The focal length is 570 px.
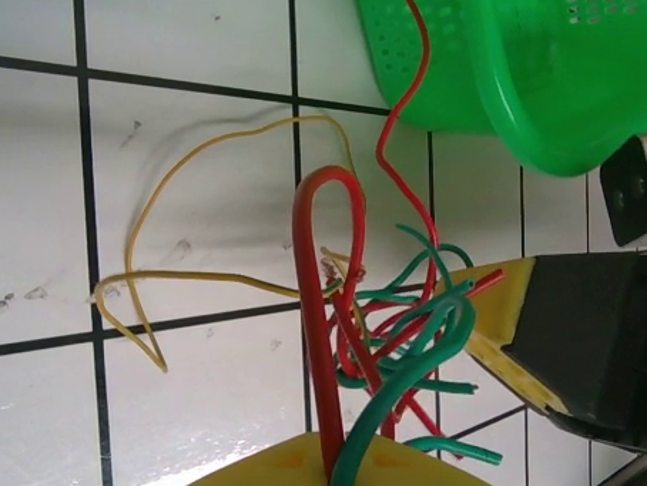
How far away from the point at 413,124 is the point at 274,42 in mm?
90

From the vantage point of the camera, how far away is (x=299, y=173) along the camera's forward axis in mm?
279

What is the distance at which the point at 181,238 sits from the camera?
0.783 ft

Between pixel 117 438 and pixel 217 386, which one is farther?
pixel 217 386

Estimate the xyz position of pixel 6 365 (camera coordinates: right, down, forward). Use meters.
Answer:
(-0.112, 0.043, 0.197)

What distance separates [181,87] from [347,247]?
11.5cm

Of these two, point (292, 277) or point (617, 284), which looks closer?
point (617, 284)

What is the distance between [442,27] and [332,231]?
0.359ft

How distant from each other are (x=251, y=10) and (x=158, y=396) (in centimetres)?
17.6

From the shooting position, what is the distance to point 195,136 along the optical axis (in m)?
0.24

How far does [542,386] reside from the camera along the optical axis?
0.19 meters

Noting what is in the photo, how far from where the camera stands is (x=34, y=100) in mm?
203

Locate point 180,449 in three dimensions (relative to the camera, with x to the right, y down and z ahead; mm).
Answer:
(-61, 88, 238)

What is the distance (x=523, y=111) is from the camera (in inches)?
9.02

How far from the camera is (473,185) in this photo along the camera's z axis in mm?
367

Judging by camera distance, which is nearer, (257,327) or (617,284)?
(617,284)

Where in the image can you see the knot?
(378, 321)

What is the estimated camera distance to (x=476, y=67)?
219 mm
